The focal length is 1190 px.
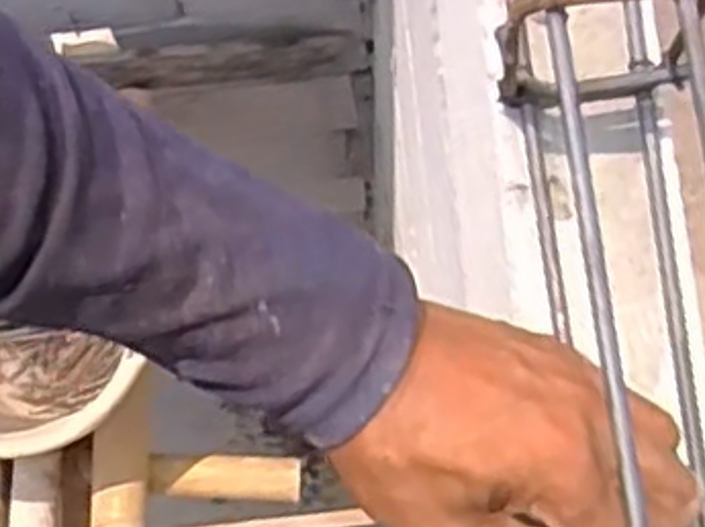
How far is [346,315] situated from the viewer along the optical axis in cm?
36.6

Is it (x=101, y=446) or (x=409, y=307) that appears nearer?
(x=409, y=307)

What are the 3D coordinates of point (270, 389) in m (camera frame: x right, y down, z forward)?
(-0.025, 0.039, 0.370)

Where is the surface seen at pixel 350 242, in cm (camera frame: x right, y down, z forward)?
(-0.1, -0.7, 38.2)

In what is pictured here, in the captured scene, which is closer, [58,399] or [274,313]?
[274,313]

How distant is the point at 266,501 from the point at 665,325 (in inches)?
37.21

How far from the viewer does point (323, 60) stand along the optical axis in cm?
148.3

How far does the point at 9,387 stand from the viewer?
1304 mm

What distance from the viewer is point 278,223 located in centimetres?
37.0

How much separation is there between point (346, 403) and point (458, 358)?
40 mm

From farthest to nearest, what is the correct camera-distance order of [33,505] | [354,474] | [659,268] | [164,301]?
[33,505] > [659,268] > [354,474] > [164,301]

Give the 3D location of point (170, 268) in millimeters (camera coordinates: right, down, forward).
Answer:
(-52, 2, 342)

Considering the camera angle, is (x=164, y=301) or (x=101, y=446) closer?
(x=164, y=301)

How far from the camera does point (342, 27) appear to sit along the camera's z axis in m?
1.426

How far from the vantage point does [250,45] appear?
1414 millimetres

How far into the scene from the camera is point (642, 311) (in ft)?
1.530

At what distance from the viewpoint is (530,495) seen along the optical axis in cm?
37.1

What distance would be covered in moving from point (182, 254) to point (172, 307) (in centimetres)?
1.7

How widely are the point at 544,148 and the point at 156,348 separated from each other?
0.194 m

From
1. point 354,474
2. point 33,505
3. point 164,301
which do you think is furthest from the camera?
point 33,505

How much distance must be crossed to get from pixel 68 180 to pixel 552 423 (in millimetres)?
164

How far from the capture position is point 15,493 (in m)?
1.280

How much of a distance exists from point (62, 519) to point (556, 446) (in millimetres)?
1082
